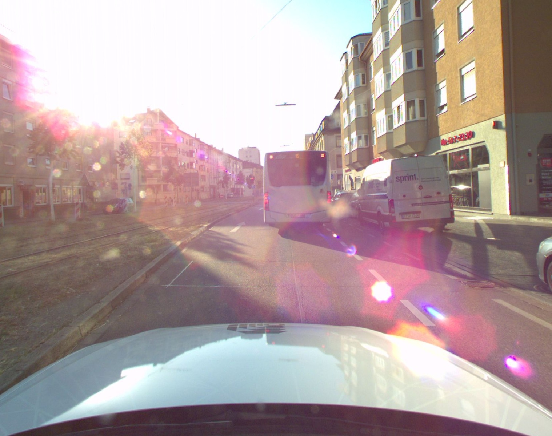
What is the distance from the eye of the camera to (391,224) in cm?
1142

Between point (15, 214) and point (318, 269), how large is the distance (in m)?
31.4

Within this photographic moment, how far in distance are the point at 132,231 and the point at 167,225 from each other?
10.6 feet

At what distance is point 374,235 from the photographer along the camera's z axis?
12540 millimetres

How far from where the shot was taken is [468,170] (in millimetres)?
16181

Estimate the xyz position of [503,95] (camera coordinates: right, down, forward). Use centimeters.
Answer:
(833, -449, 1328)

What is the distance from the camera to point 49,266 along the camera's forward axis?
7453mm

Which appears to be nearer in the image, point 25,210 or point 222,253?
point 222,253

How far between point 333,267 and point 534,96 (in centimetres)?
1145

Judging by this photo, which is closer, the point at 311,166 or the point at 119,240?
the point at 119,240

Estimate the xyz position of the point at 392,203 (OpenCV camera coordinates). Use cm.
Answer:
(356, -46, 1121)

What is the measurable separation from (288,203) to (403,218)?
4018mm

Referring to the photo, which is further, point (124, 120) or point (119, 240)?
point (124, 120)

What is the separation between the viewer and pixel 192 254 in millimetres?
8870

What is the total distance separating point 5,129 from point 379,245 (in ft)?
103

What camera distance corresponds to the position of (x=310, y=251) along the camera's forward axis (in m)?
9.14

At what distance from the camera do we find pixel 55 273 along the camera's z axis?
6.50 metres

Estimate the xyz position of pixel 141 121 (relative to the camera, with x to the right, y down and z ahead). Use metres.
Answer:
(-26.45, -18.65, 65.93)

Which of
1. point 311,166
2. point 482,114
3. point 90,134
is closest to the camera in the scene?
point 311,166

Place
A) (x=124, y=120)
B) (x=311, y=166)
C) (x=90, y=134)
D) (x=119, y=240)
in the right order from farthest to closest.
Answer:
(x=124, y=120) → (x=90, y=134) → (x=311, y=166) → (x=119, y=240)

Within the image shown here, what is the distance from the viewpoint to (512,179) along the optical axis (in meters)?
13.4

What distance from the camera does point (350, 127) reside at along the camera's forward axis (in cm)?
3586

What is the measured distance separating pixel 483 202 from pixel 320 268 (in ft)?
36.4
